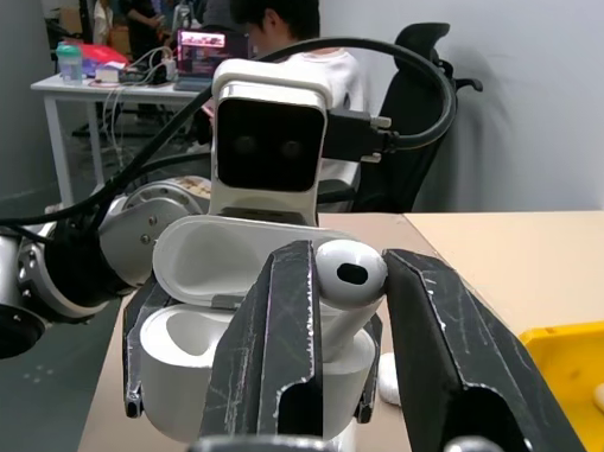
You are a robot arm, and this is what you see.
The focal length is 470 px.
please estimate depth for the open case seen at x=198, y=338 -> approximately 5.1 inches
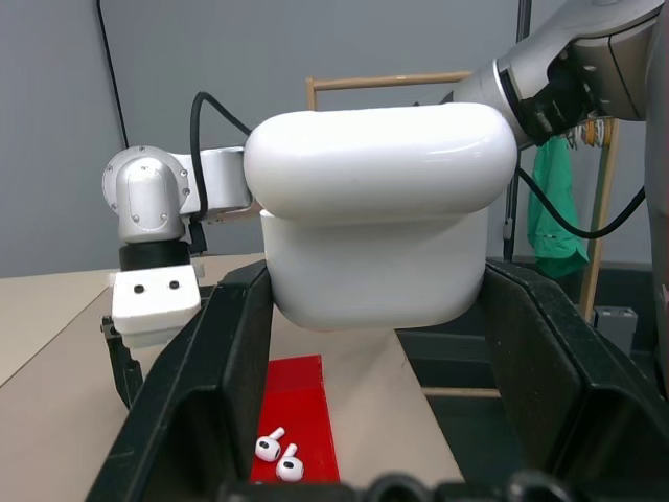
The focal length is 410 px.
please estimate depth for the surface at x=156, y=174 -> approximately 11.3 inches
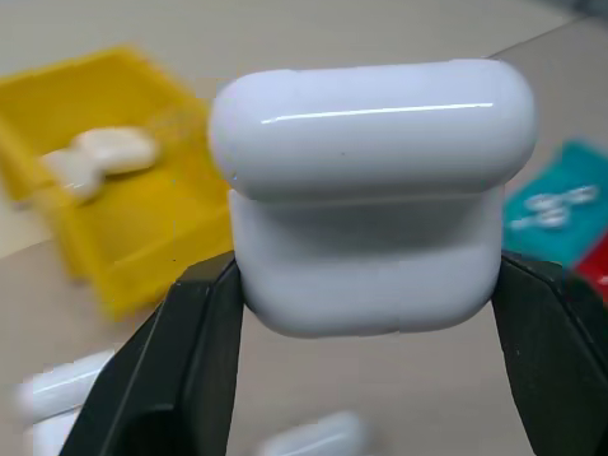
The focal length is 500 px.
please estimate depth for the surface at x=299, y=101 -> approximately 2.9 inches
